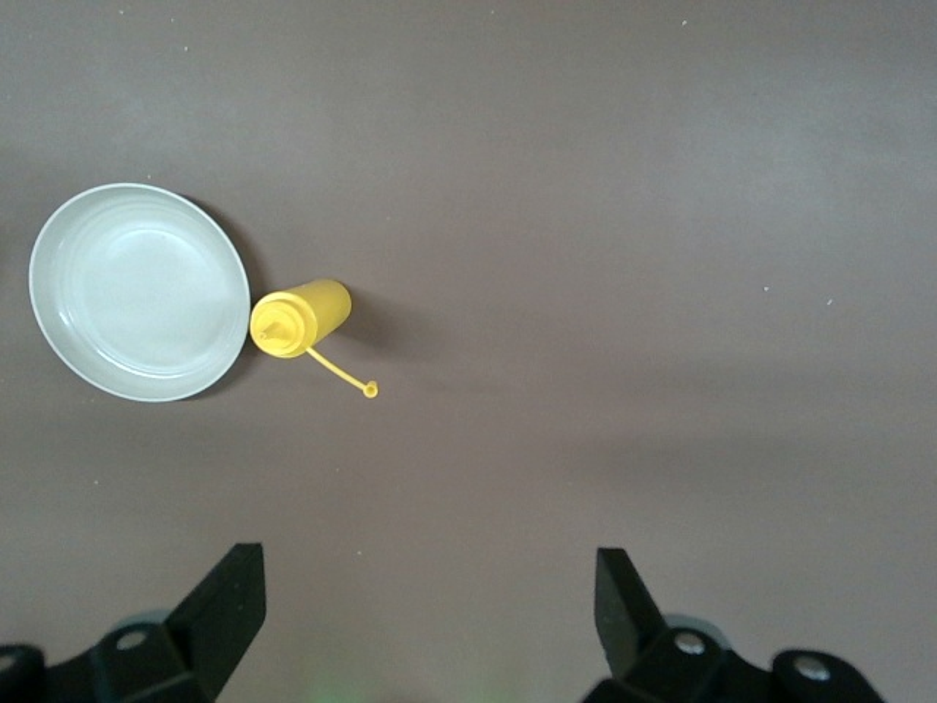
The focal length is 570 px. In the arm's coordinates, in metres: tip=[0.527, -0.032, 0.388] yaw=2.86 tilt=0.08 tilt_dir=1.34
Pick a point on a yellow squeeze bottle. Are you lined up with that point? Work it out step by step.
Yellow squeeze bottle: at (295, 318)
Where the gripper would land: (454, 338)
Gap right in the picture ≈ -0.106 m
Gap up in the picture ≈ 0.040 m
Picture right, in the arm's axes = (cos(yaw), sin(yaw)) = (cos(2.86), sin(2.86)) = (-0.961, 0.278)
Picture up, in the arm's axes = (-sin(yaw), cos(yaw)) = (-0.278, -0.961)
Move = gap right × picture right + gap up × picture up = -0.106 × (-0.961, 0.278) + 0.040 × (-0.278, -0.961) = (0.091, -0.068) m
New position = tip + move = (0.527, -0.032) + (0.091, -0.068) = (0.618, -0.100) m
Distance to move = √(0.091² + (-0.068)²) = 0.114 m
Lined up (within 0.02 m)? 0.114 ≥ 0.02, so no
